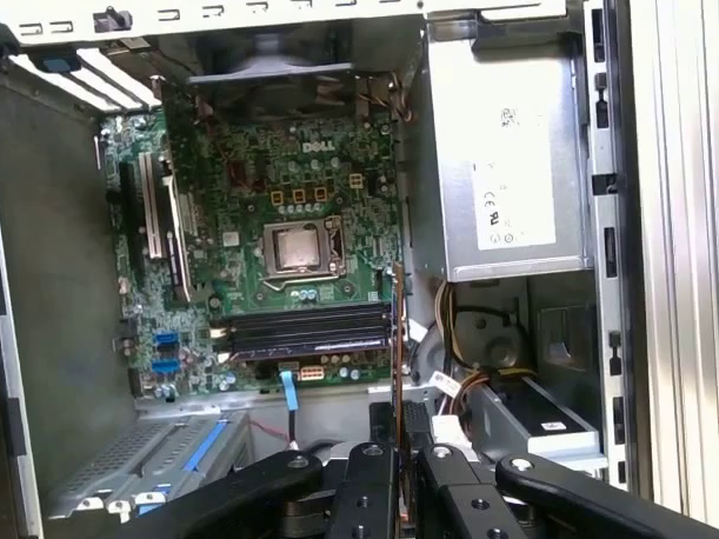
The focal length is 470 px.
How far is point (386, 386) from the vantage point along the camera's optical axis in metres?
0.410

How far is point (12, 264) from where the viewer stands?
11.00 inches

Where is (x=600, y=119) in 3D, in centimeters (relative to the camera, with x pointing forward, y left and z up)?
(24.2, -12.6, 7.8)

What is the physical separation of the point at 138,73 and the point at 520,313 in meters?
0.351

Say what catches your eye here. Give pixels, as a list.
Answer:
- circuit board (397, 331)

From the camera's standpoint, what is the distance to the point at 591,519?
90 millimetres

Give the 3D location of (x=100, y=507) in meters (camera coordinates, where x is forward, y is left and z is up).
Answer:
(0.259, 0.148, -0.136)

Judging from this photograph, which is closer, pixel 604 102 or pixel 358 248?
pixel 604 102

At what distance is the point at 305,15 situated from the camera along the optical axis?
0.764 feet

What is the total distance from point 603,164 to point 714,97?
262 millimetres

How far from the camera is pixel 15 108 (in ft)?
0.982

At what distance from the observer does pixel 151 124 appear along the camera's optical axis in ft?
1.282

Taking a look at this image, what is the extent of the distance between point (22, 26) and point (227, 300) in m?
0.229

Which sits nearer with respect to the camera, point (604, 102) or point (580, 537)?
point (580, 537)

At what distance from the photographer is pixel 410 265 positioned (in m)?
0.406

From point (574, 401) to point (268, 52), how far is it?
0.274m

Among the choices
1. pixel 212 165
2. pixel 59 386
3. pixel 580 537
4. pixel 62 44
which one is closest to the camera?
pixel 580 537

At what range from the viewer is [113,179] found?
1.282 ft
